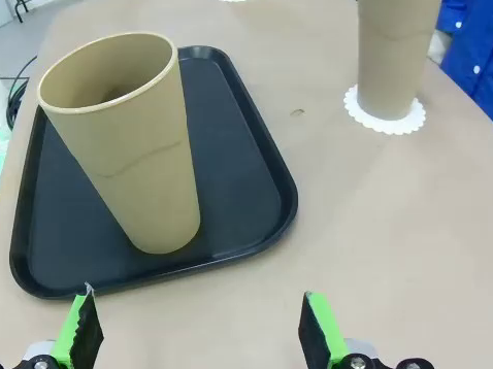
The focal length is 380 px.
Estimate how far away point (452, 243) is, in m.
0.263
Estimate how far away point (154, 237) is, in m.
0.286
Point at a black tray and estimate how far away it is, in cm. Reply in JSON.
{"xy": [70, 243], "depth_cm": 32.9}
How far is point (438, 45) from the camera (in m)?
0.614
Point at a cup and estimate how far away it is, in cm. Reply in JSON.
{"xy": [102, 127], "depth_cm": 18.8}
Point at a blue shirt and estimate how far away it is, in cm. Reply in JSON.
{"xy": [481, 9], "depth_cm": 40.3}
